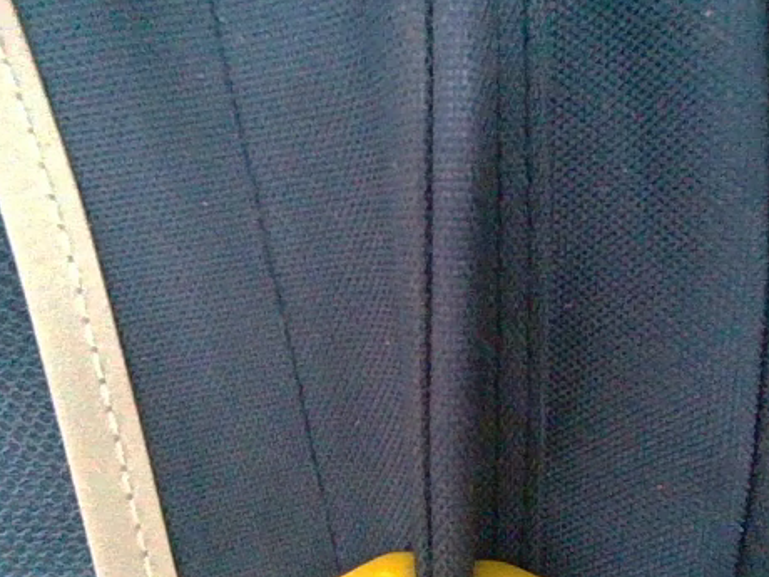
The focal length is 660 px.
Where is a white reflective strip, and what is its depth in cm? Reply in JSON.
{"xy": [139, 564], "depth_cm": 10.0}
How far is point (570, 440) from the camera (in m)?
0.09
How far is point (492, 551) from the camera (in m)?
0.10
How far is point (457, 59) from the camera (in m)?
0.07
